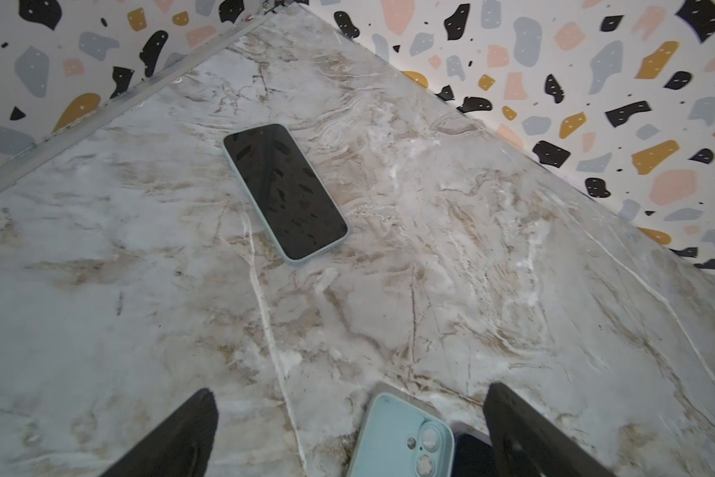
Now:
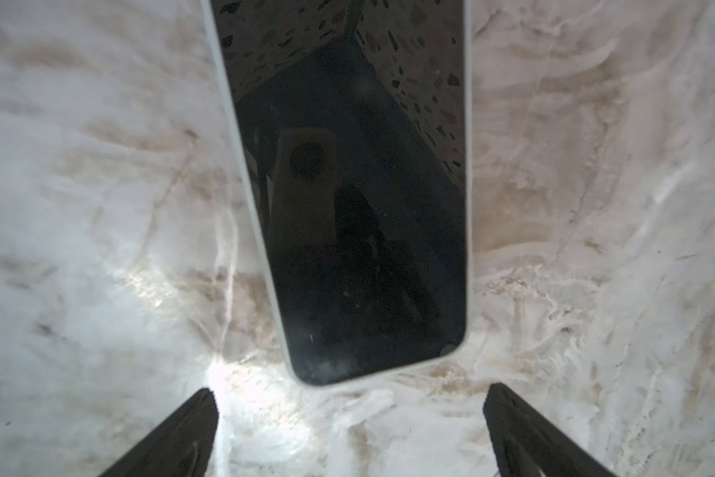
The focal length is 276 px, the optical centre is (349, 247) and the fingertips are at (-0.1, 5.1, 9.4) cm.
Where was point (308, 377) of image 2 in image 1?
[293, 257]
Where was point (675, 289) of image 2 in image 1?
[426, 201]
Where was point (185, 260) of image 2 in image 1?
[232, 233]
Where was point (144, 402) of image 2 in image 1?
[223, 299]
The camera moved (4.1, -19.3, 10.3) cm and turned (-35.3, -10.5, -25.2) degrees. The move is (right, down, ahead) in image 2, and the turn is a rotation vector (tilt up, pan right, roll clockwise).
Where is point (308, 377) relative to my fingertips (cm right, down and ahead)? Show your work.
Same point in image 1: (293, 257)
Lens distortion: small
With the camera's turn undone = (293, 257) rotated by (35.3, 10.5, 25.2) degrees = (382, 54)
Parallax in y = 54 - 377 = -323 px
Pixels from centre = 54 - 247 = -193 px
Depth = (focal length * move down - pixels from centre * move ahead) / parallax = (276 * (-19.3) - (-193) * 10.3) / (-323) = (-5326.8 - (-1987.9)) / (-323) = -3338.9 / (-323) = 10.3 cm
Right of the camera ≈ -1.5 cm
Down from the camera ≈ 4.5 cm
From the fingertips = (right, down, depth) - fingertips = (-1.5, 4.5, 10.3) - (-0.1, 5.1, 9.4) = (-1.4, -0.6, 0.9) cm
Would the fingertips close on that exact spot? maybe
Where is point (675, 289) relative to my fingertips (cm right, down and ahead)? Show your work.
Same point in image 1: (426, 201)
Lens distortion: small
With the camera's turn undone = (426, 201) rotated by (35.3, 10.5, 25.2) degrees = (588, 43)
Parallax in y = 43 - 289 = -246 px
Pixels from centre = 43 - 247 = -204 px
Depth = (focal length * move down - pixels from centre * move ahead) / parallax = (276 * (-19.3) - (-204) * 10.3) / (-246) = (-5326.8 - (-2101.2)) / (-246) = -3225.6 / (-246) = 13.1 cm
Right of the camera ≈ 15.5 cm
Down from the camera ≈ 1.8 cm
From the fingertips = (right, down, depth) - fingertips = (15.5, 1.8, 13.1) - (-0.1, 5.1, 9.4) = (15.6, -3.3, 3.7) cm
Would the fingertips close on that exact spot? no
